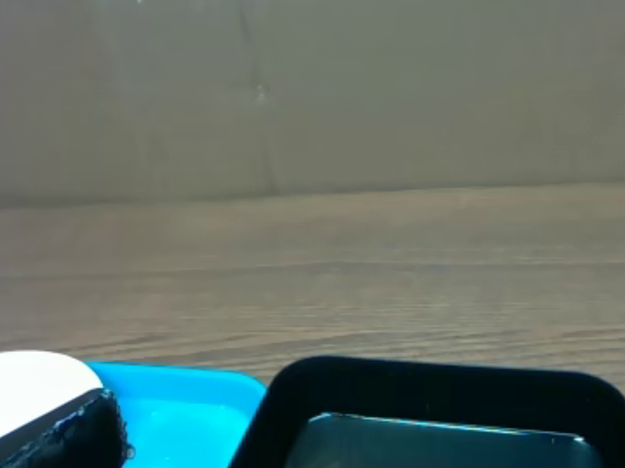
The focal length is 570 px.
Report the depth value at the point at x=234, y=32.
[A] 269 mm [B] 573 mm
[B]
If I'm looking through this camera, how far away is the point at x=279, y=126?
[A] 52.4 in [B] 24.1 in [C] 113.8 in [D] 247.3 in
[B]
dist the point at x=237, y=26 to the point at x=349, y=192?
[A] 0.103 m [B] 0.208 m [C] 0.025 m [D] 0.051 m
[B]
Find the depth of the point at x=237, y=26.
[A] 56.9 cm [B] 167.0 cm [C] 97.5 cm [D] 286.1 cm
[A]
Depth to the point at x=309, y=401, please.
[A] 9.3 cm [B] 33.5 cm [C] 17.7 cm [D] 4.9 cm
[B]
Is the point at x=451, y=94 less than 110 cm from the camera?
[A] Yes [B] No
[A]
